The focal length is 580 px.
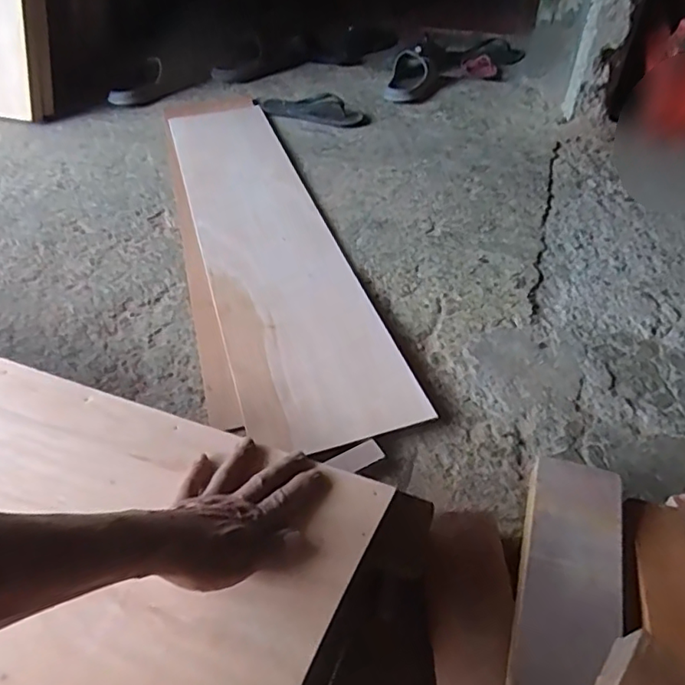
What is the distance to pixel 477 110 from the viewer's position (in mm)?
1435

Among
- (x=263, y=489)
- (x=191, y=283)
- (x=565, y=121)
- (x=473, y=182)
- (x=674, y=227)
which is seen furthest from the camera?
(x=565, y=121)

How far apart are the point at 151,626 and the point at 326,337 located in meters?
0.419

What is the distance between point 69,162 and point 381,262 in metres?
0.758

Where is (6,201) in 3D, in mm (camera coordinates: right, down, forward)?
(-644, -270, 1106)

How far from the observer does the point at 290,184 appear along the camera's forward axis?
3.548 ft

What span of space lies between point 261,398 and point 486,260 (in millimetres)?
460

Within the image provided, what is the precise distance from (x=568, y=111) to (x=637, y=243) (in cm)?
51.6

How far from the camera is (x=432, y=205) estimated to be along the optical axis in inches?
42.77

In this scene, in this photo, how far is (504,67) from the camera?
1.796 meters

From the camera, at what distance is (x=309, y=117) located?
1.375 metres

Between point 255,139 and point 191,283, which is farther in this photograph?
point 255,139

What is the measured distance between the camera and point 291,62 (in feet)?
5.953

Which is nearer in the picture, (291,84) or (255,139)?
(255,139)

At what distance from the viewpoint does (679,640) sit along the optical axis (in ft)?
1.447

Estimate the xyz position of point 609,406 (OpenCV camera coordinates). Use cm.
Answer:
(33.5, 8.0, 72.4)

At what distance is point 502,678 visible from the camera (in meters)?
0.456

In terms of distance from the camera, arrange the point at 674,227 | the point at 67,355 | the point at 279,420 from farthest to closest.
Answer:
the point at 674,227, the point at 67,355, the point at 279,420

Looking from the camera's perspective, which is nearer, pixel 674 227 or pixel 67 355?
pixel 67 355

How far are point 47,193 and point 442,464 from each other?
94.0 cm

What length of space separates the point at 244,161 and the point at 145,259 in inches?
12.89

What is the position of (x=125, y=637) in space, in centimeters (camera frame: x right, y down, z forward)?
(-16.7, 22.7, 44.4)

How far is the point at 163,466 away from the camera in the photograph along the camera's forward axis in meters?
0.551
